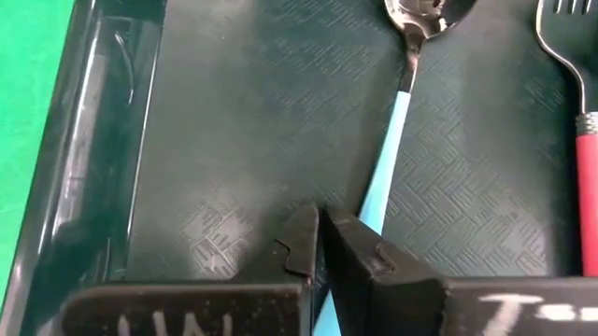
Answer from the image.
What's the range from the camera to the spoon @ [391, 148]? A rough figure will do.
That's 4 inches.
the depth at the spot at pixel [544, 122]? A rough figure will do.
Roughly 4 inches from the viewpoint.
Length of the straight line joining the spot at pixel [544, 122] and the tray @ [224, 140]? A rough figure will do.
It comes to 5 inches.
